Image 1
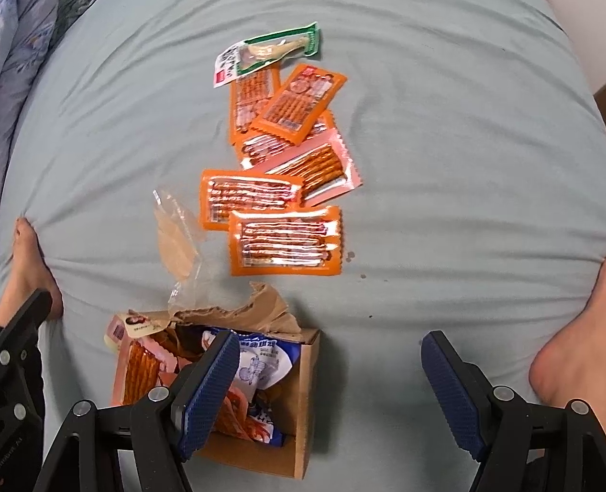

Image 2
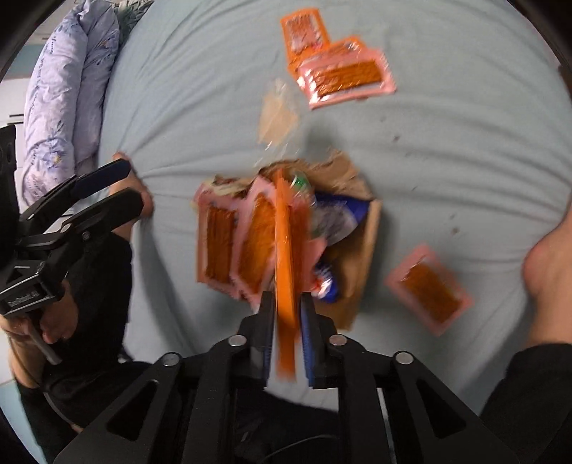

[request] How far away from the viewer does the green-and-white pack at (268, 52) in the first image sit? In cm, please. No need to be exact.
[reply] About 33 centimetres from the camera.
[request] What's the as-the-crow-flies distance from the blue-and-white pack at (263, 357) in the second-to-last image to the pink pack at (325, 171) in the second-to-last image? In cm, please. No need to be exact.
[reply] ~20 centimetres
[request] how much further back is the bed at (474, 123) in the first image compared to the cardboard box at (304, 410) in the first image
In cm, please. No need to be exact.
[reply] About 11 centimetres.
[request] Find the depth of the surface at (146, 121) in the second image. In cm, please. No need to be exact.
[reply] About 44 centimetres.
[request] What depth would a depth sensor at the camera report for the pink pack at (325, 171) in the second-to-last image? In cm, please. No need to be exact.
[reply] Depth: 32 centimetres.
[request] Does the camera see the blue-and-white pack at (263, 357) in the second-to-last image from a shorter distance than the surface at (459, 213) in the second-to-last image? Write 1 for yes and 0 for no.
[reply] 1
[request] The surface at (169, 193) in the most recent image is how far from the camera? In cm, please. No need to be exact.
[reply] It's about 40 centimetres away.
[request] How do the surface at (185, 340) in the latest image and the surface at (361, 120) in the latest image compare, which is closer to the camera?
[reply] The surface at (361, 120) in the latest image is closer.
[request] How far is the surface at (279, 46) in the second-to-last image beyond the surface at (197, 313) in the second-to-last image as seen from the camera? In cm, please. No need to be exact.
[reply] The surface at (279, 46) in the second-to-last image is 12 centimetres farther back.
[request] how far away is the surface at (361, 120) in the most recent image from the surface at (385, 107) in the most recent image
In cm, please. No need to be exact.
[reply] 4 centimetres
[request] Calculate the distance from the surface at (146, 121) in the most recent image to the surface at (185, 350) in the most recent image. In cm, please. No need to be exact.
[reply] It's about 58 centimetres.
